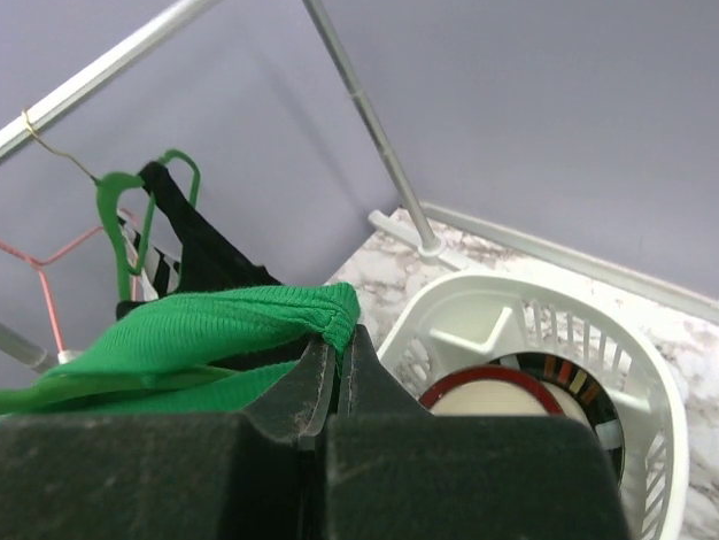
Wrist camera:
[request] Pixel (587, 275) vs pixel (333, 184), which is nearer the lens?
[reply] pixel (587, 275)
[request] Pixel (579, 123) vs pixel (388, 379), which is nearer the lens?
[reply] pixel (388, 379)
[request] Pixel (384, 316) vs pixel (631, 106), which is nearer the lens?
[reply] pixel (631, 106)
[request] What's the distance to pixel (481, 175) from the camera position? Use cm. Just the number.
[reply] 78.1
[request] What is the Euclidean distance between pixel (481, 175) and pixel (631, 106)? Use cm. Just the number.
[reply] 29.9
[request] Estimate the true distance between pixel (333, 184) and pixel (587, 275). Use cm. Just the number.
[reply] 49.2
